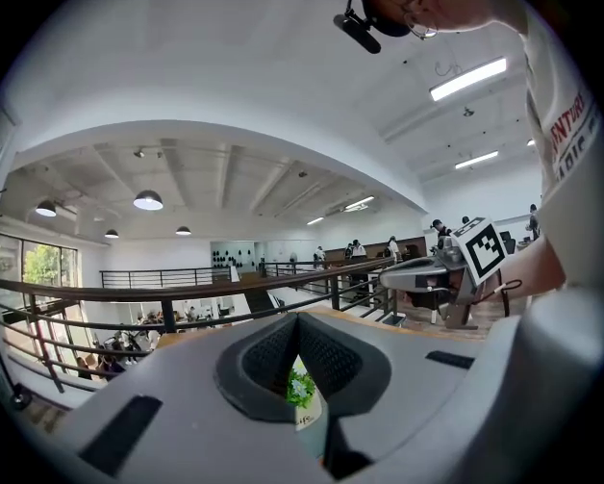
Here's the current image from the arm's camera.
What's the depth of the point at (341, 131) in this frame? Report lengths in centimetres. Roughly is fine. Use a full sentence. The camera is separated from the point at (341, 131) by 173 centimetres.
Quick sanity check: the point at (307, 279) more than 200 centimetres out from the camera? Nope
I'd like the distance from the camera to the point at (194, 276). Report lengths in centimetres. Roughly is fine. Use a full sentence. In camera coordinates, the point at (194, 276) has a depth of 536 centimetres.
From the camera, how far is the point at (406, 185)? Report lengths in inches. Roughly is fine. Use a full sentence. In camera coordinates, the point at (406, 185) has a depth of 115 inches.
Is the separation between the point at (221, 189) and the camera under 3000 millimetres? Nope
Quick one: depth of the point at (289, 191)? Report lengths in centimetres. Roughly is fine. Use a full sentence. In camera coordinates, the point at (289, 191) has a depth of 513 centimetres.
